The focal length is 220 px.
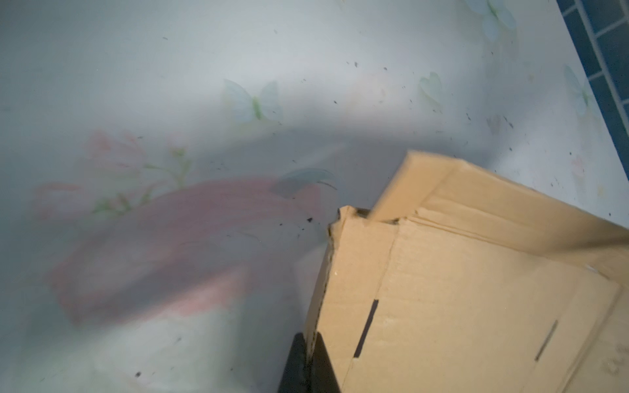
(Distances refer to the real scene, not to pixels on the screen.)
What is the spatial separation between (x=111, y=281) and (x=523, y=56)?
52.1 centimetres

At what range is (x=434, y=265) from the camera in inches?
5.57

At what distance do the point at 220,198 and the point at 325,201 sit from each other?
78 millimetres

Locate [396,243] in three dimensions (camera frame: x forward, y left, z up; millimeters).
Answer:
(131, -53, -16)

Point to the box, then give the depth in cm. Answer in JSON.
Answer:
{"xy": [477, 289], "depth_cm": 15.8}

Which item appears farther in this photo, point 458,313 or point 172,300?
point 458,313

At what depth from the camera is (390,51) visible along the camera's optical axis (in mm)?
224

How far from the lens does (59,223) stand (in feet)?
0.395

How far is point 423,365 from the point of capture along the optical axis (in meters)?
0.157

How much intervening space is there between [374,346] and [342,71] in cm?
20.9

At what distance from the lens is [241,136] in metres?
0.161

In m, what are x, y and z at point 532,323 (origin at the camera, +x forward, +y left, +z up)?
(0.190, -0.196, -0.087)

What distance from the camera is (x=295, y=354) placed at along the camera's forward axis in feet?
0.260

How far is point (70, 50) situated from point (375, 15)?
0.813 feet

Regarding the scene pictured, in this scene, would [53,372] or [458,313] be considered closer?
[53,372]

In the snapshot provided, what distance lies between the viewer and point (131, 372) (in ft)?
0.403

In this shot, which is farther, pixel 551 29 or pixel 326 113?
pixel 551 29

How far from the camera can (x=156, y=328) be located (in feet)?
0.424
